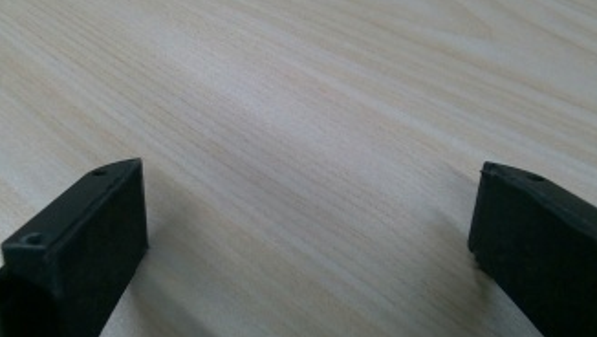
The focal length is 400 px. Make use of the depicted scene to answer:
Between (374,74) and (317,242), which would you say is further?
(374,74)

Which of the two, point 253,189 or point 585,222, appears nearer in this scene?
point 585,222

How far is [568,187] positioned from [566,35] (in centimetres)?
6.0

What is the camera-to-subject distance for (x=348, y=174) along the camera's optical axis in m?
0.110

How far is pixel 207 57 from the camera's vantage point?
12.6 cm

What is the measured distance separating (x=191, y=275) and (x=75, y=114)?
0.061 meters

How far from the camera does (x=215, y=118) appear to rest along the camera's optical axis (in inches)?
4.56

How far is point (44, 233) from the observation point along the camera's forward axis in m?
0.055

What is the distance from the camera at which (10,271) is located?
0.172 ft

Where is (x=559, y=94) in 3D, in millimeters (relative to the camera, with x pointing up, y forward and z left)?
(23, 128, -80)

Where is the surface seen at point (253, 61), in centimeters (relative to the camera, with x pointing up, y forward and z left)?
(3.5, 12.6, 1.5)

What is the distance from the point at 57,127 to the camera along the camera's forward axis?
0.365ft

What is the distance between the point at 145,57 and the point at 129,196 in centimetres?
6.8

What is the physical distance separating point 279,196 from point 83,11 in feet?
0.323

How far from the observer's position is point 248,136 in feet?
0.373

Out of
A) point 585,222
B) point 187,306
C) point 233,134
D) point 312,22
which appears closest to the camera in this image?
point 585,222

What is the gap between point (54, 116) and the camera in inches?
4.44

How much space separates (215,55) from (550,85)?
0.106 metres

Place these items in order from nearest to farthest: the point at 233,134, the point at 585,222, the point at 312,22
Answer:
1. the point at 585,222
2. the point at 233,134
3. the point at 312,22

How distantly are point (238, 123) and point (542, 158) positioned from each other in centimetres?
8.7

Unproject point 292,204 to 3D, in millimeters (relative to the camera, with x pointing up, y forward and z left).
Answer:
(-9, 105, 2)

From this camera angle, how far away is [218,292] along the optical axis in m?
0.094

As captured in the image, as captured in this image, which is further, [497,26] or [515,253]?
[497,26]
